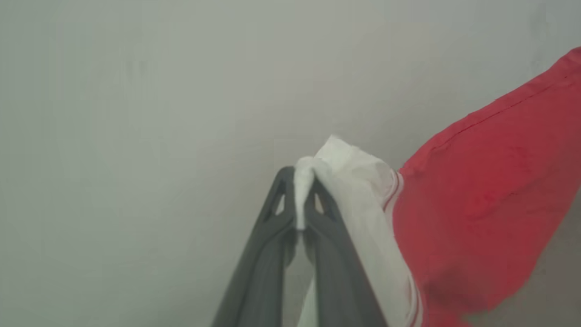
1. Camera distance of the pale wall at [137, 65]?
32.9 centimeters
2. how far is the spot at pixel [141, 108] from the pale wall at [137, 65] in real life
4.8 centimeters
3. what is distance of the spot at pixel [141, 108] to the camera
35.0 centimeters
